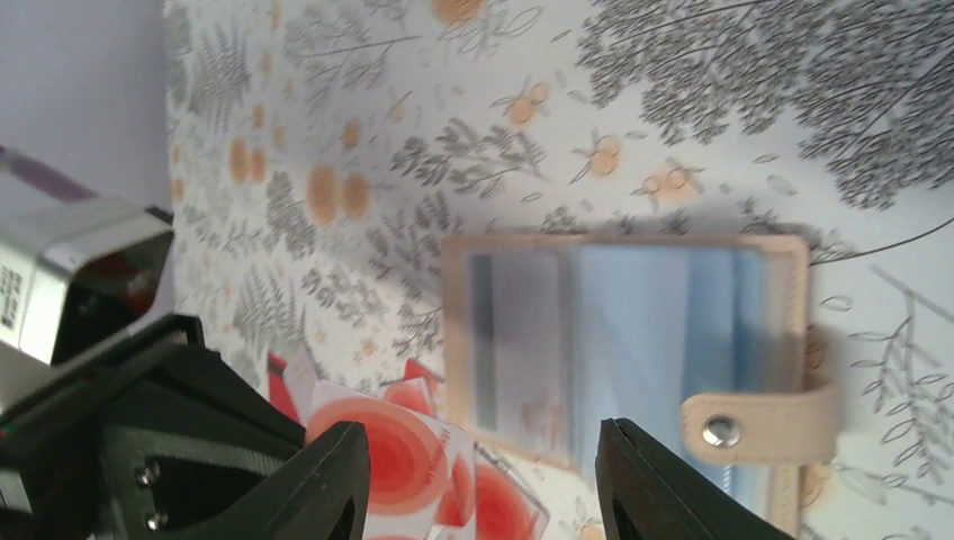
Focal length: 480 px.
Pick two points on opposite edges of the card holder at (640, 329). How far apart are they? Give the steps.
Actual size ~ 16.6 cm
Edge pixels: (447, 383), (833, 383)
Apparent size = 833 - 447 = 386 px
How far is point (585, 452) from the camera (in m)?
0.200
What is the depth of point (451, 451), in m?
0.170
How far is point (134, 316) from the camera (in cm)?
17.2
